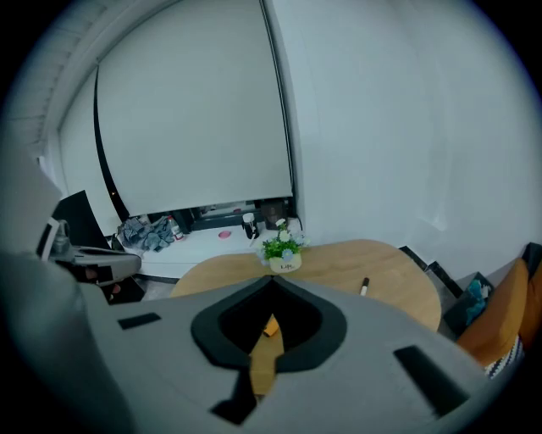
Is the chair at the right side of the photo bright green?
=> No, the chair on the right is orange-brown.
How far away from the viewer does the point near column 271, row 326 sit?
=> 269 millimeters
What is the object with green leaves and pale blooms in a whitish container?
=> It is a small pot of flowers.
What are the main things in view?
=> wooden table, potted flowers, marker, window blinds, orange chair, gripper
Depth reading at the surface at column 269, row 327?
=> 266 millimeters
